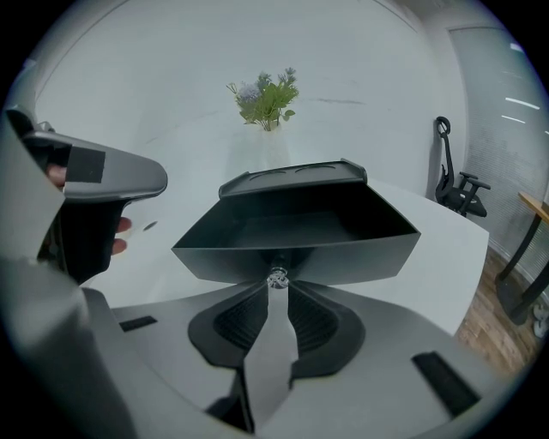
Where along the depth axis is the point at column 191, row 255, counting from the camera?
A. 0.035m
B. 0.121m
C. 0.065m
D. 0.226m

B.

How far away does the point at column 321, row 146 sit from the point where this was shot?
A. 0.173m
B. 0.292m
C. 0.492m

C.

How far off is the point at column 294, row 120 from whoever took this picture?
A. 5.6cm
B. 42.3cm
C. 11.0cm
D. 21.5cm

B.

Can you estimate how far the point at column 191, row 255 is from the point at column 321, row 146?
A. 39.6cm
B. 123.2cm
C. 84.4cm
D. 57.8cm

D.

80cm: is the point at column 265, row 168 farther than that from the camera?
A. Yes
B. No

B.

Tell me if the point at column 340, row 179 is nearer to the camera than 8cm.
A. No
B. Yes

A.

